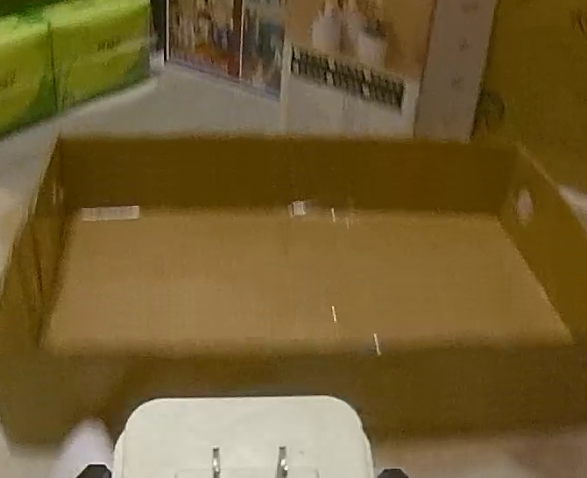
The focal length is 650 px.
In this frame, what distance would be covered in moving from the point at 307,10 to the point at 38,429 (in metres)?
0.387

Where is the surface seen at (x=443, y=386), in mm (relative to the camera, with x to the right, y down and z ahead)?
(70, 66, 290)

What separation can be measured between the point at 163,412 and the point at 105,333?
8.99 inches

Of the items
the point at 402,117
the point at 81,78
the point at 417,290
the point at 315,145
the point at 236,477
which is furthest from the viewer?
the point at 81,78

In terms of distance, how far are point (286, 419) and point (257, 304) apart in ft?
0.816

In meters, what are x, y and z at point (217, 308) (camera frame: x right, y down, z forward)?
(-0.045, 0.040, 0.381)

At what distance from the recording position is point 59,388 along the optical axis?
0.259 metres

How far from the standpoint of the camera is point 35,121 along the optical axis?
0.581 metres

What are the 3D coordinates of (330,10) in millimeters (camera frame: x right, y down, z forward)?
(31, -182, 500)

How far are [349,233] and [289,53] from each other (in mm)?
178

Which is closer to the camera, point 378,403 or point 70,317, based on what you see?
point 378,403

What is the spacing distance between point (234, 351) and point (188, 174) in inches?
8.41

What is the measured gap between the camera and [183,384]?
26.5cm

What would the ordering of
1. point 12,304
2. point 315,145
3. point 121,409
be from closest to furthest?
point 121,409
point 12,304
point 315,145

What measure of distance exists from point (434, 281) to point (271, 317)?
0.117 m

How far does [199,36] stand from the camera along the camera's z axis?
697 mm

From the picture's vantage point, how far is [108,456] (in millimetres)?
252

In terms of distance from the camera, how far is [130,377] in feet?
0.852

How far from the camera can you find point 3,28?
1.780ft

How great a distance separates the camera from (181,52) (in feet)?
2.367

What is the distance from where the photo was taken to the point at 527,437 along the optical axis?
12.65 inches

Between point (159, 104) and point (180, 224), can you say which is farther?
point (159, 104)

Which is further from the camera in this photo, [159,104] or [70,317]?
[159,104]
